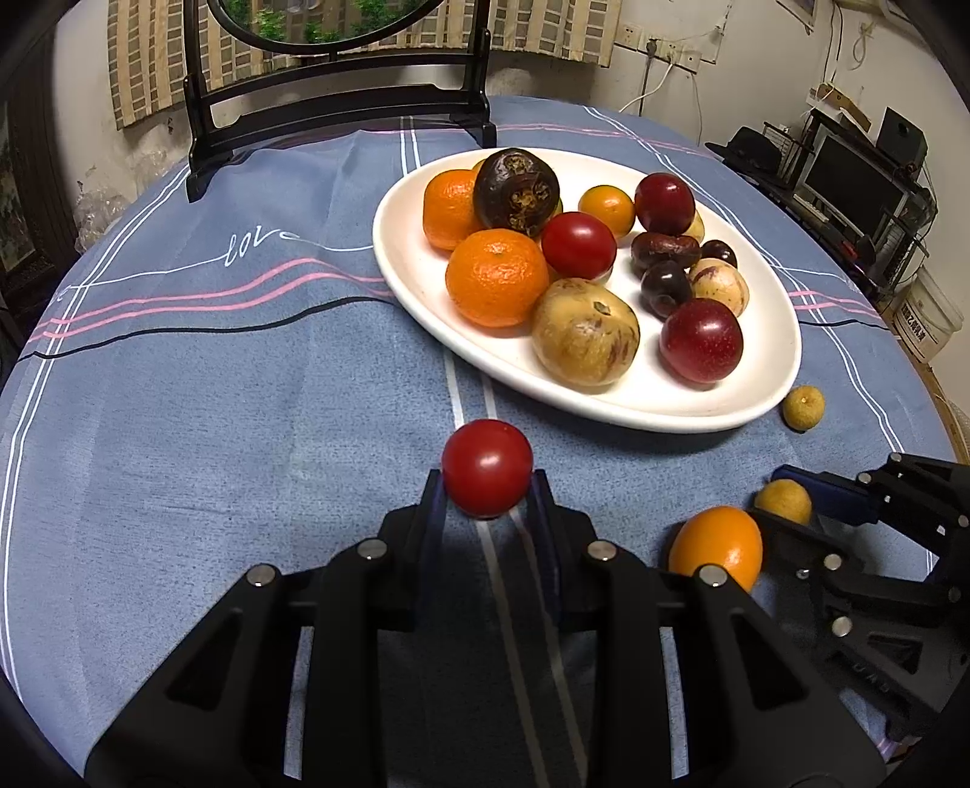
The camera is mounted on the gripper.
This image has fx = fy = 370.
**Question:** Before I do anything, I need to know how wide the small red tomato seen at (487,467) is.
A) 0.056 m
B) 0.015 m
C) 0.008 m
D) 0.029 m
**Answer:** D)

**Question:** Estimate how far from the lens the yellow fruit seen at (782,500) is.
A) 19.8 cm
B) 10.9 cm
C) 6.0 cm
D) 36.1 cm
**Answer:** B)

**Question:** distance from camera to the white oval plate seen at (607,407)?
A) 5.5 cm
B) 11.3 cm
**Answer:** B)

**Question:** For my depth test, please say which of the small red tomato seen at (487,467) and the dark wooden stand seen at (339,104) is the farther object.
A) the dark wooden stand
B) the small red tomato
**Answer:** A)

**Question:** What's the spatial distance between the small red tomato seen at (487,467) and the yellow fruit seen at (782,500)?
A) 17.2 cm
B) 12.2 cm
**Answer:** B)

